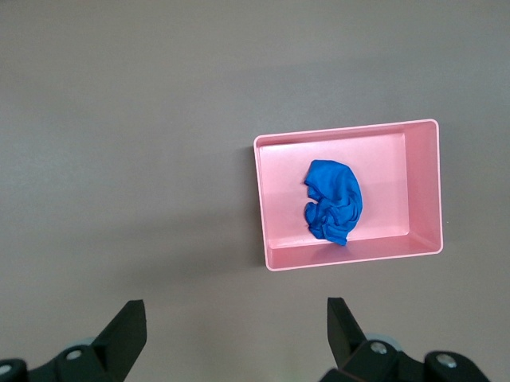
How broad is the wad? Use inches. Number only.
4.1
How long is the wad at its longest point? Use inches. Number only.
6.5
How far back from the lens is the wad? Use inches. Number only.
24.1
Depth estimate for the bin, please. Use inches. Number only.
23.3
